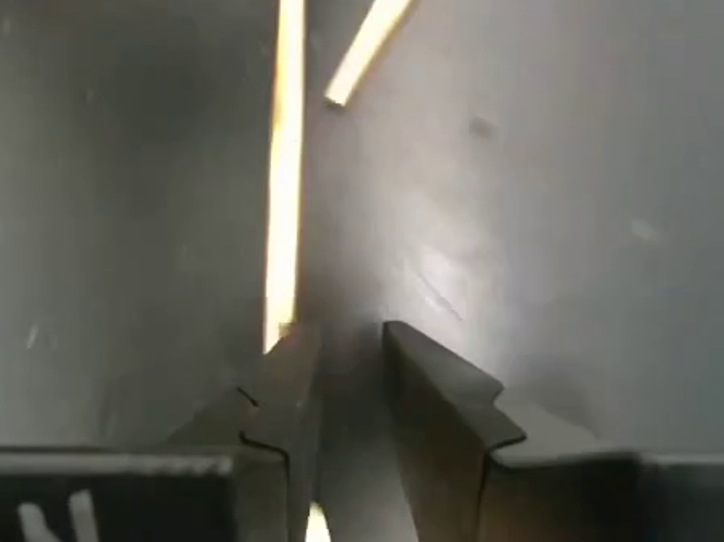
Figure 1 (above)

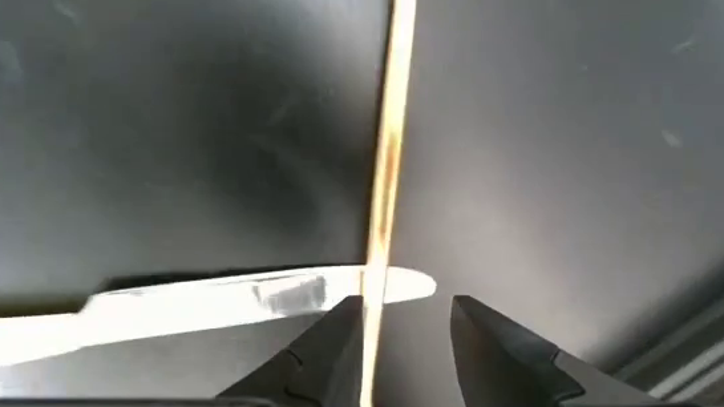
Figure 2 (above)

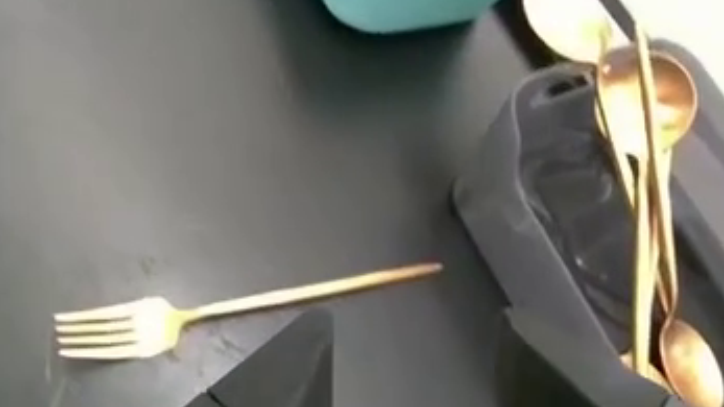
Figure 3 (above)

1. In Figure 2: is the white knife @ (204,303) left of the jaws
Yep.
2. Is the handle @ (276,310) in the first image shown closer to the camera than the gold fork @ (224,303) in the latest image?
Yep.
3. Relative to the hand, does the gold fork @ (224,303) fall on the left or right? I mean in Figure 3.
Left.
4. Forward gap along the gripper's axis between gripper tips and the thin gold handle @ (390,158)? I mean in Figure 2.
Approximately 2.9 centimeters.
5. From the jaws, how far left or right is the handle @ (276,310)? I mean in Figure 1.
Left 1.7 centimeters.
